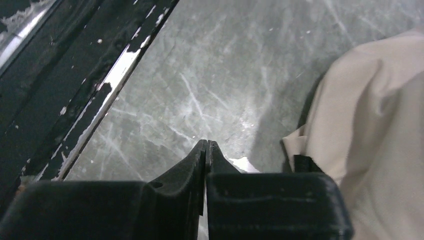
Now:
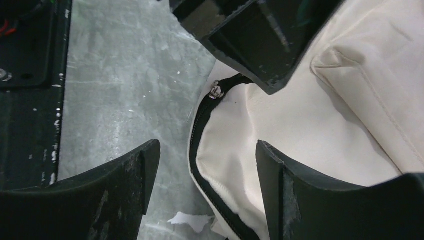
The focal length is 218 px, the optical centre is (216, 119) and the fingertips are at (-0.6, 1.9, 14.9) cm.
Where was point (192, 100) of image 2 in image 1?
[306, 65]
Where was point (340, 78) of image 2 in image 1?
out of view
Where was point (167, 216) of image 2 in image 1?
[232, 154]
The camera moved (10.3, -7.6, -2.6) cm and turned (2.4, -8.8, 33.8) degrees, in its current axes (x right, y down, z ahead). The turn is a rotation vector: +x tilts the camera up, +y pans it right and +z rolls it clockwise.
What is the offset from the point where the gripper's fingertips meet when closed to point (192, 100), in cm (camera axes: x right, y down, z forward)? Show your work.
Same point in image 1: (306, 65)
Lens distortion: small
With the camera's turn undone = (306, 65) rotated by (-2.4, 8.8, -33.8) degrees = (298, 18)
Shift in x = 298 - 192 = 106 px
Pixels from centre = 298 - 216 = 82 px
Depth = (focal length × move right - pixels from centre × move ahead) / shift = (218 × 10.3 - 82 × (-2.6)) / 106 = (2245.4 - (-213.2)) / 106 = 2458.6 / 106 = 23.2 cm
Right of the camera = (x - centre x) × depth / focal length = (192 - 216) × 23.2 / 218 = -2.6 cm
Down from the camera = (y - centre y) × depth / focal length = (100 - 119) × 23.2 / 218 = -2.0 cm
From the fingertips = (right, down, depth) - fingertips = (-2.6, -2.0, 23.2) - (-0.6, 1.9, 14.9) = (-2.0, -3.9, 8.3) cm
Is that point where the fingertips would close? no
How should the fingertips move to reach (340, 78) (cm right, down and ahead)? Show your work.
Same point in image 1: out of view, so can't triangulate
Estimated depth ≈ 19.5 cm
Right of the camera ≈ 11.3 cm
Down from the camera ≈ -3.7 cm
From the fingertips = (right, down, depth) - fingertips = (11.3, -3.7, 19.5) - (-0.6, 1.9, 14.9) = (11.9, -5.6, 4.6) cm
Is that point where the fingertips would close? no
